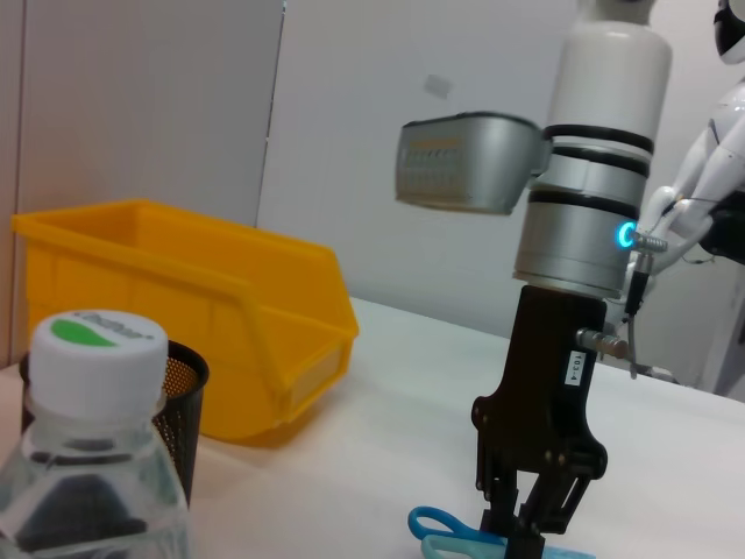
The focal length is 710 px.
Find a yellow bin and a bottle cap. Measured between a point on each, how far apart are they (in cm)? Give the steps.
Yellow bin: pixel (252, 297), depth ~ 43.7 cm
Bottle cap: pixel (97, 361), depth ~ 16.6 cm
Difference across the image ~ 1.2 cm
Depth difference = 43.7 - 16.6 = 27.1 cm
Total distance = sqrt(difference across the image**2 + depth difference**2) = sqrt(1.2**2 + 27.1**2) = 27.1 cm
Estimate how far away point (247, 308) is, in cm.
43.7
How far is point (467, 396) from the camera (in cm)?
63.1
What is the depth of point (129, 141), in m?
0.621
